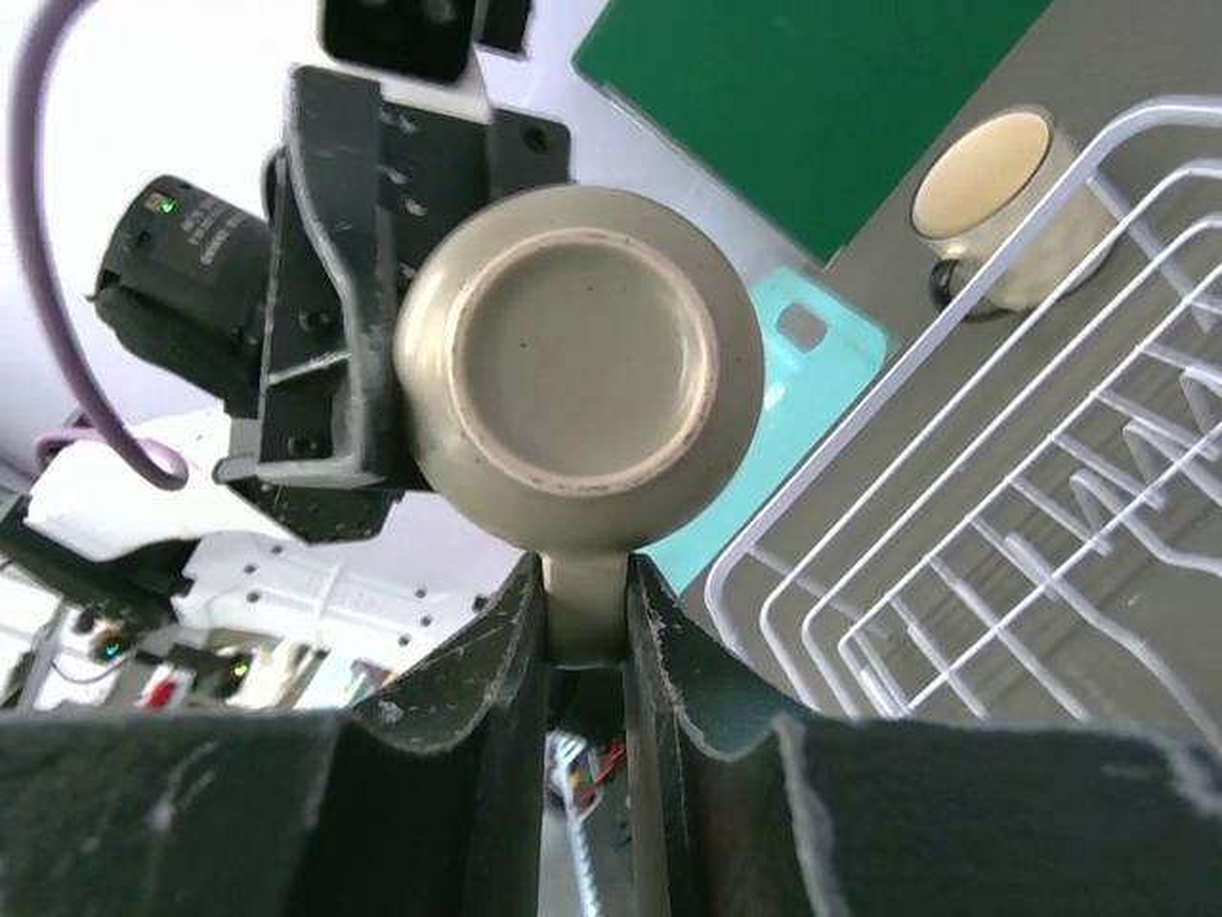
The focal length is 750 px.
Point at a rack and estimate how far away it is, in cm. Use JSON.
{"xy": [1041, 583], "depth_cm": 37.3}
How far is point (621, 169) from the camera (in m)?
0.713
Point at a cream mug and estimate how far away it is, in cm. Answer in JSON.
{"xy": [579, 352], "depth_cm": 11.2}
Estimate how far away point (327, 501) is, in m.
0.304
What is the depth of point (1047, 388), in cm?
42.7
